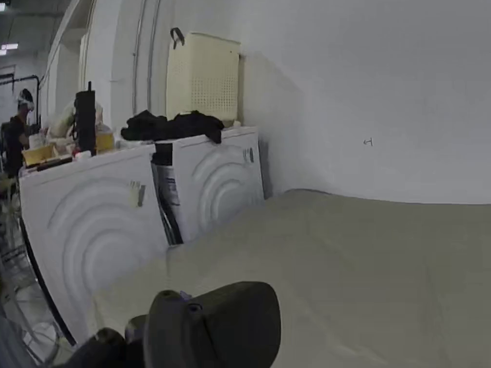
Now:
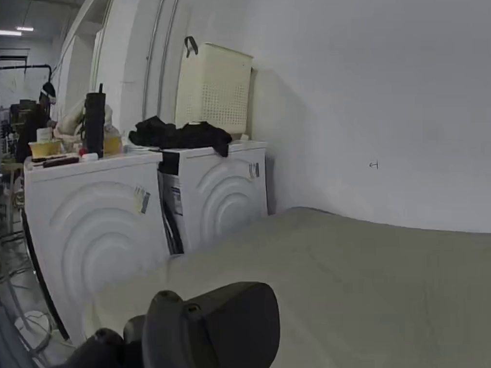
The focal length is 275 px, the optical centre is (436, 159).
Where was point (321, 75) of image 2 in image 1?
[311, 56]
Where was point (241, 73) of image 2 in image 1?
[229, 60]
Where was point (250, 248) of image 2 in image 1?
[248, 232]
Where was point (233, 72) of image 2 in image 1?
[221, 59]
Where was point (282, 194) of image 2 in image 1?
[277, 176]
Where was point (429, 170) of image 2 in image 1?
[424, 144]
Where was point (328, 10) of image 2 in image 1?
out of view
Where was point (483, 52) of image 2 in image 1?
[473, 23]
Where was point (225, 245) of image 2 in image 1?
[224, 231]
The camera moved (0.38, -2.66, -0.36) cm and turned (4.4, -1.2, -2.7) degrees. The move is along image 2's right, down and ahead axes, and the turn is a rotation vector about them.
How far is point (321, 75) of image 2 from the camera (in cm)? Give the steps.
Match in image 1: (311, 56)
Lens distortion: too large to triangulate
Depth by eye ≈ 133.2 cm
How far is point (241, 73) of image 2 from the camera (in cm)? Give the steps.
Match in image 1: (229, 60)
Lens distortion: too large to triangulate
Depth by eye ≈ 122.3 cm
